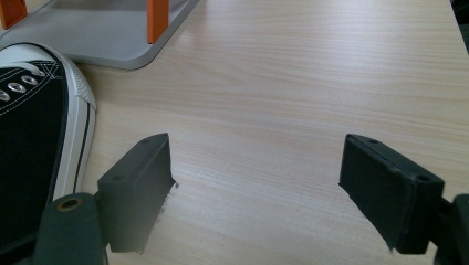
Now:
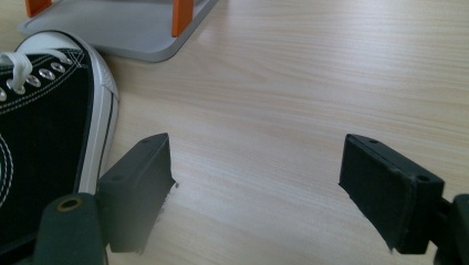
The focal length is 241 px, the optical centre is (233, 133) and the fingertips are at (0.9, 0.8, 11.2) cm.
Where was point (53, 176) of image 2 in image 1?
[24, 190]
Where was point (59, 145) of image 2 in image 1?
[30, 158]
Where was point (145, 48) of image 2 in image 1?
[121, 55]
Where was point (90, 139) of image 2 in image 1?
[64, 151]
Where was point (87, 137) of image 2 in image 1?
[62, 149]
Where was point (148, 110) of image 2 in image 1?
[126, 119]
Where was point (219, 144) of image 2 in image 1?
[197, 148]
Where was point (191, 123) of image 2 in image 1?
[169, 129]
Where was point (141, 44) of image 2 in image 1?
[116, 52]
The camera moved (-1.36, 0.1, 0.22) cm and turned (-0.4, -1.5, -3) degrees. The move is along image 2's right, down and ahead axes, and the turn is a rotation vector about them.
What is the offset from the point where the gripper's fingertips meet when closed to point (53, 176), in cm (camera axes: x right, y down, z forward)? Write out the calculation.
In image 1: (24, 190)
Lens distortion: small
Without the rotation = (24, 190) rotated by (0.4, 1.5, 3) degrees = (33, 176)
Parallax in x = 33 - 53 = -20 px
Pixels from centre = 33 - 233 = -200 px
Depth = (focal length × move right - pixels from centre × move ahead) / parallax = (241 × (-1.36) - (-200) × 0.22) / (-20) = (-327.76 - (-44)) / (-20) = -283.76 / (-20) = 14.2 cm
Right of the camera = (x - centre x) × depth / focal length = (53 - 233) × 14.2 / 241 = -10.6 cm
Down from the camera = (y - centre y) × depth / focal length = (176 - 133) × 14.2 / 241 = 2.5 cm
Offset = (right, down, depth) - fingertips = (-10.6, 2.5, 14.2) - (0.9, 0.8, 11.2) = (-11.5, 1.7, 3.0) cm
Between the fingers? no
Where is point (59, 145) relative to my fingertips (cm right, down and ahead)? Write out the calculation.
In image 1: (30, 158)
Lens distortion: small
Without the rotation = (30, 158) rotated by (0.4, 1.5, 3) degrees = (40, 146)
Parallax in x = 40 - 59 = -19 px
Pixels from centre = 40 - 233 = -193 px
Depth = (focal length × move right - pixels from centre × move ahead) / parallax = (241 × (-1.36) - (-193) × 0.22) / (-19) = (-327.76 - (-42.46)) / (-19) = -285.3 / (-19) = 15.0 cm
Right of the camera ≈ -11.0 cm
Down from the camera ≈ 0.8 cm
Offset = (right, down, depth) - fingertips = (-11.0, 0.8, 15.0) - (0.9, 0.8, 11.2) = (-11.9, 0.0, 3.8) cm
Between the fingers? no
